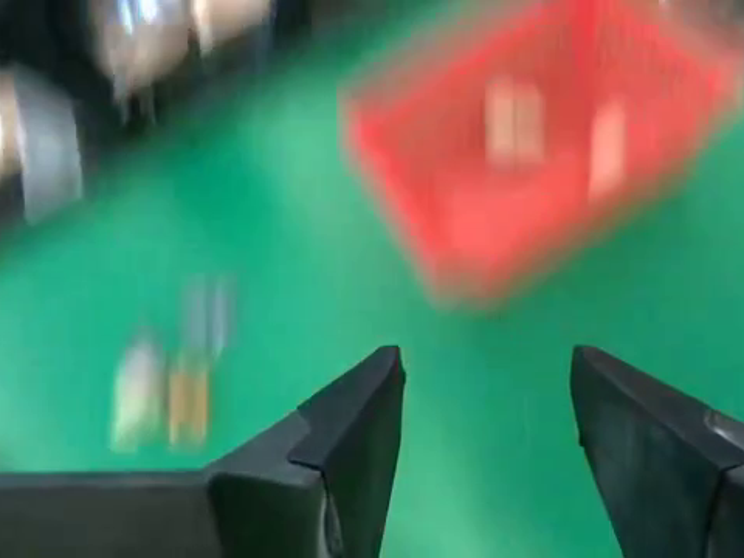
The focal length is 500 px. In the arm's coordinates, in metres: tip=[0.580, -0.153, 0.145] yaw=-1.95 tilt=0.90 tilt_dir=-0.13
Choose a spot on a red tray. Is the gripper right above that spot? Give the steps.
Red tray: pixel (544, 138)
Going straight down, the gripper lands at: (552, 460)
Error right in the image ≈ 0.016 m
Error up in the image ≈ 0.158 m
Image right, in the arm's axes = (cos(yaw), sin(yaw)) = (cos(-1.95), sin(-1.95)) = (-0.370, -0.929)
Image up, in the arm's axes = (-sin(yaw), cos(yaw)) = (0.929, -0.370)
Move = error right × image right + error up × image up = 0.016 × (-0.370, -0.929) + 0.158 × (0.929, -0.370) = (0.141, -0.073) m
Target = tip + move = (0.580, -0.153) + (0.141, -0.073) = (0.721, -0.226) m
Distance to move = √(0.141² + (-0.073)²) = 0.159 m
Lined up (within 0.02 m)? 0.159 ≥ 0.02, so no
